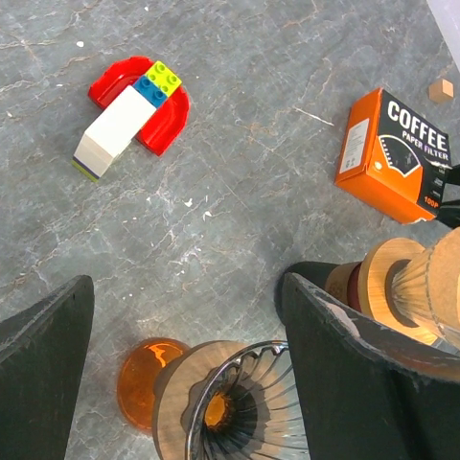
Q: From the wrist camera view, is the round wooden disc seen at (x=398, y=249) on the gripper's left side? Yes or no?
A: No.
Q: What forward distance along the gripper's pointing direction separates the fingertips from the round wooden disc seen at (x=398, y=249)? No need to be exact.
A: About 0.14 m.
